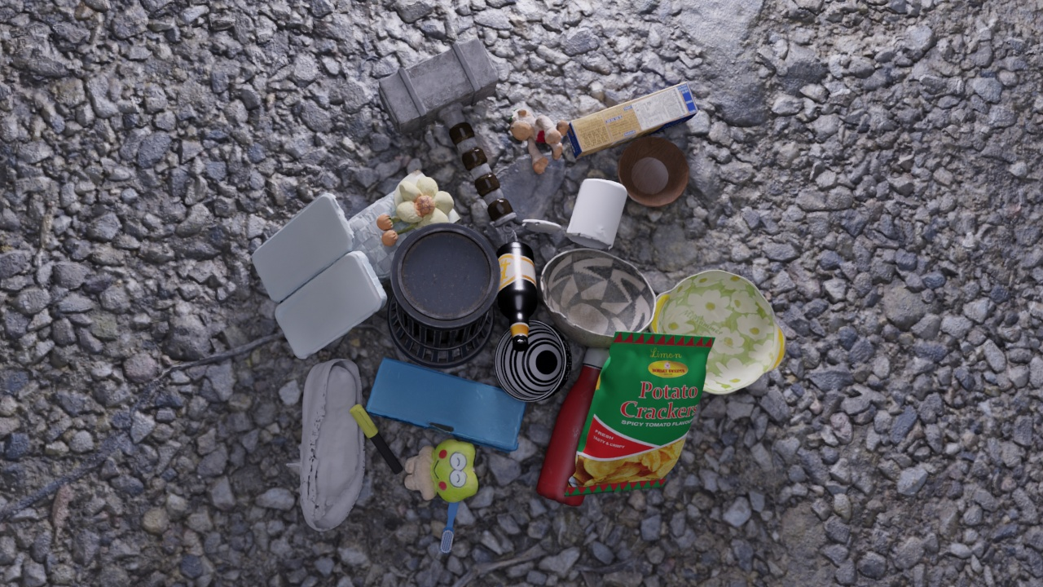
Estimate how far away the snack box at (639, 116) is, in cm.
120.2
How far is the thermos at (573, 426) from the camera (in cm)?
112.5
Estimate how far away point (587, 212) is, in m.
1.12
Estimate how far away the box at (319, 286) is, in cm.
108.0
